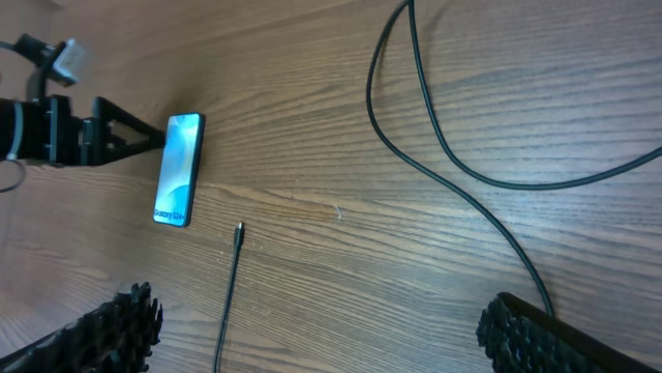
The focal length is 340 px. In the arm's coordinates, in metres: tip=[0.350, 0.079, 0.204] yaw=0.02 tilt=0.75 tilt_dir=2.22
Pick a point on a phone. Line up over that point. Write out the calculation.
Phone: at (176, 190)
Spot straight below the gripper: (452, 261)
Gap right in the picture ≈ -0.358 m
Gap up in the picture ≈ 0.083 m
Picture right, in the arm's axes = (cos(yaw), sin(yaw)) = (cos(0.02), sin(0.02)) = (1.000, 0.020)
Picture up, in the arm's axes = (-sin(yaw), cos(yaw)) = (-0.020, 1.000)
Move = gap right × picture right + gap up × picture up = -0.358 × (1.000, 0.020) + 0.083 × (-0.020, 1.000) = (-0.360, 0.076) m
Goal = tip + move = (0.350, 0.079) + (-0.360, 0.076) = (-0.010, 0.155) m
Distance to move = √((-0.360)² + 0.076²) = 0.368 m
Lined up before moving (within 0.02 m)? 0.368 ≥ 0.02, so no
